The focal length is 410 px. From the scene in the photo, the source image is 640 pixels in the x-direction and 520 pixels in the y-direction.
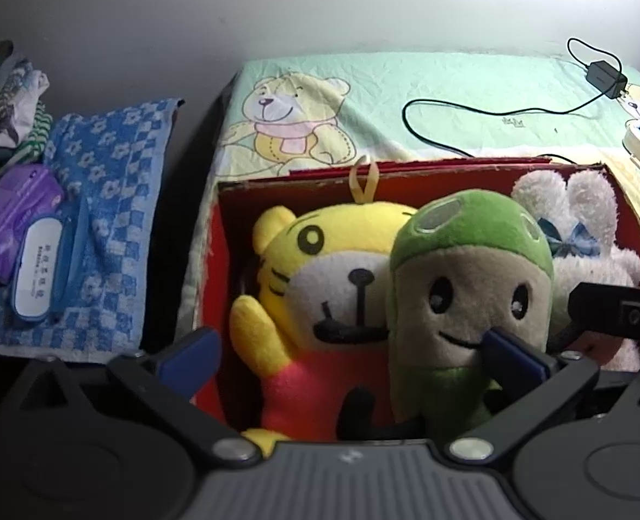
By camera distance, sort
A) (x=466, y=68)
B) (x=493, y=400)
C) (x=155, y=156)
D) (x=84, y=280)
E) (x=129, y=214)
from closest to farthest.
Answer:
(x=493, y=400) → (x=84, y=280) → (x=129, y=214) → (x=155, y=156) → (x=466, y=68)

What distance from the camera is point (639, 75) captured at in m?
0.559

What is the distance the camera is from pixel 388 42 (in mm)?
596

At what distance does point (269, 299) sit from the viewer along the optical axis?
8.82 inches

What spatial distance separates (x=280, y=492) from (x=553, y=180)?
23.5 cm

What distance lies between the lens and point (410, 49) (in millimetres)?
606

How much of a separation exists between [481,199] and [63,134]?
2.236 ft

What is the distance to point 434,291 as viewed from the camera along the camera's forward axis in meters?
0.154

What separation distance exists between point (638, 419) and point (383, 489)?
0.052 m

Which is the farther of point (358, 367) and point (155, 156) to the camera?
point (155, 156)

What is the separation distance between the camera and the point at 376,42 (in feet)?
1.955

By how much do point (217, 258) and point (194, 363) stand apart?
135 millimetres

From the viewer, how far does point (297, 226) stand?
236 mm

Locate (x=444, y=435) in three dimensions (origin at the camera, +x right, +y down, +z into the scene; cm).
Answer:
(4.8, 7.1, 14.7)

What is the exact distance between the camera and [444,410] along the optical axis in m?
0.146

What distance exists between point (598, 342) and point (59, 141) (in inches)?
29.40

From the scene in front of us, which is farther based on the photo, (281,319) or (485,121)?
(485,121)

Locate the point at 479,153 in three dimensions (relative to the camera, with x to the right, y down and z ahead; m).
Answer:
(0.193, -0.129, 0.453)

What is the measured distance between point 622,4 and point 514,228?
73.0cm

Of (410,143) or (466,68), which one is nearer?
(410,143)

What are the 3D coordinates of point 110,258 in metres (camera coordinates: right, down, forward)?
(-0.235, 0.002, 0.412)

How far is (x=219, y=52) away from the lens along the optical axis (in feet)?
1.980

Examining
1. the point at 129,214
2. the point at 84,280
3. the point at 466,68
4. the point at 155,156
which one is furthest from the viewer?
the point at 466,68
